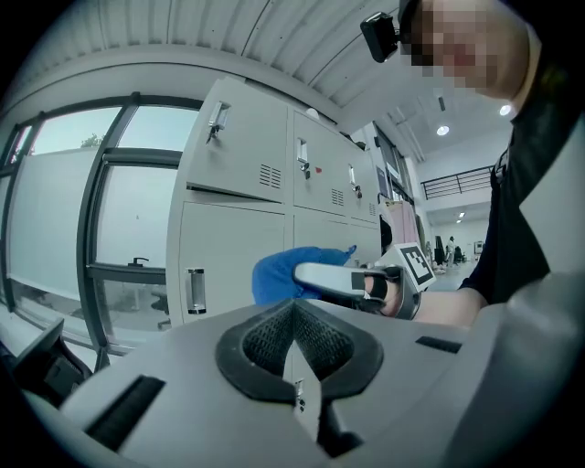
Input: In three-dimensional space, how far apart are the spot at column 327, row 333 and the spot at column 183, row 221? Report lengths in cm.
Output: 33.6
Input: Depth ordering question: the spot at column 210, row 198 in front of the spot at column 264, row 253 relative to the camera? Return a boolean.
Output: true
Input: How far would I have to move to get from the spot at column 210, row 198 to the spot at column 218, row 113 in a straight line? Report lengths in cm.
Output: 24.1
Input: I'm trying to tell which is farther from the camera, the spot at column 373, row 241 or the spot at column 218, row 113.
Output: spot at column 373, row 241
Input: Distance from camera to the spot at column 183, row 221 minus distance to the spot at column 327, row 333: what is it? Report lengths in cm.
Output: 19.0
